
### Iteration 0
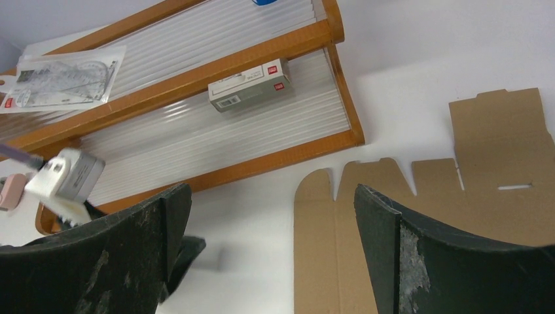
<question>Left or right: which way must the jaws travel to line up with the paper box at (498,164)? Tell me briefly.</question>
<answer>right</answer>
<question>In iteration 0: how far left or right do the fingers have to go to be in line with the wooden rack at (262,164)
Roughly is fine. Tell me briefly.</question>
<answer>Approximately 22 millimeters to the left.</answer>

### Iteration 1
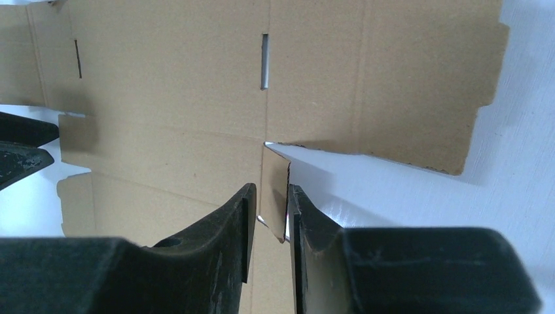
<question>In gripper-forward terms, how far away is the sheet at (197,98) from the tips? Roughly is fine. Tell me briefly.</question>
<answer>Approx. 63 millimeters.</answer>
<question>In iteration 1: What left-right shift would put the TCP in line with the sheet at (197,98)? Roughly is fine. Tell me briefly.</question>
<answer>49 millimeters to the left, roughly.</answer>

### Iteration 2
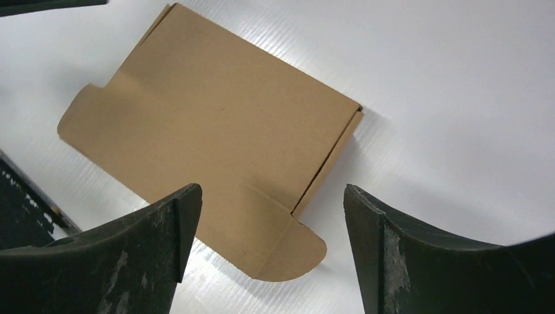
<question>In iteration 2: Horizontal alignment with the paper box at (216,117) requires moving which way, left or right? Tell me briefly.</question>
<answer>The answer is left.</answer>
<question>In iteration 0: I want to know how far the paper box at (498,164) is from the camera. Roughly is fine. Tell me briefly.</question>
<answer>About 305 millimeters from the camera.</answer>
